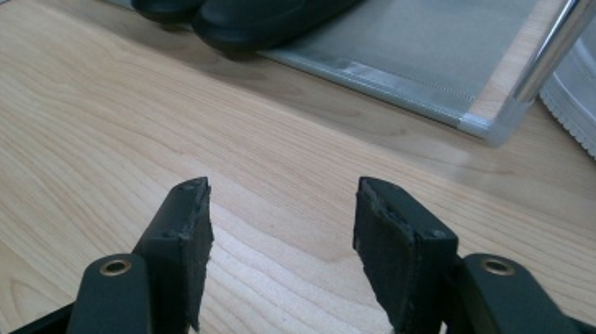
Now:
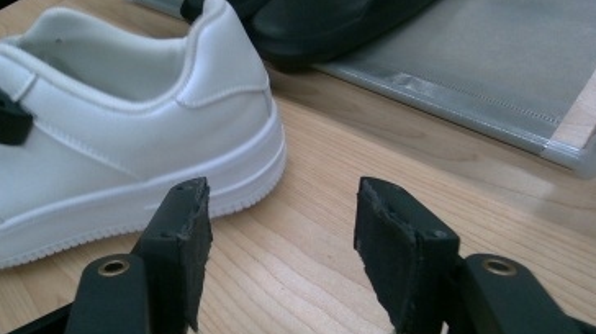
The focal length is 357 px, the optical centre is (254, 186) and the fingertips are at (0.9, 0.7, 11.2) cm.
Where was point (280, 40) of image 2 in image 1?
[228, 28]
